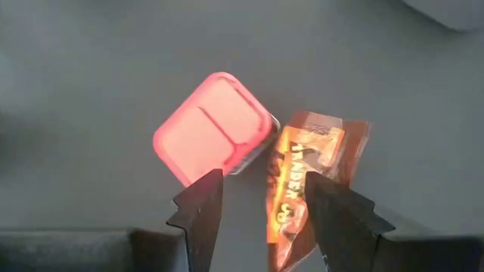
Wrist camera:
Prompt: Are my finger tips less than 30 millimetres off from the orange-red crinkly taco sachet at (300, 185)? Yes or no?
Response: yes

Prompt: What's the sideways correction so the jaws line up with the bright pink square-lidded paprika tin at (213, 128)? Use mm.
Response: left 27 millimetres

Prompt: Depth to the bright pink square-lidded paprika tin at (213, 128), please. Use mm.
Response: 144 millimetres

